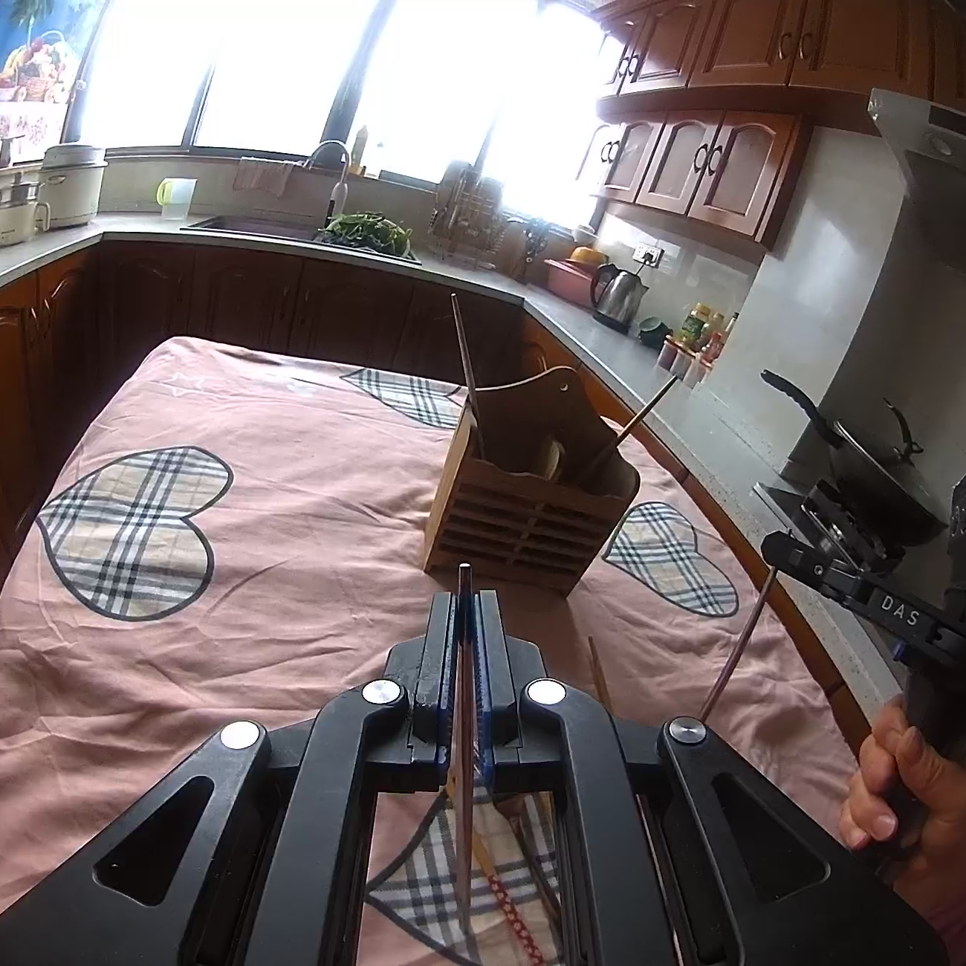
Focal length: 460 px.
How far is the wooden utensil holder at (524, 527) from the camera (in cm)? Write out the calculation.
Actual span ≈ 18.8 cm
Edges: (510, 579), (572, 369)
Span in the image = √((572 − 510)² + (579 − 369)²) = 219 px
Distance = focal length × actual span ÷ span in the image = 460 × 18.8 ÷ 219 = 39.5 cm
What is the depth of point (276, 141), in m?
1.459
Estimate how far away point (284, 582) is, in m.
0.324
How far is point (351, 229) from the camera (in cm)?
138.8
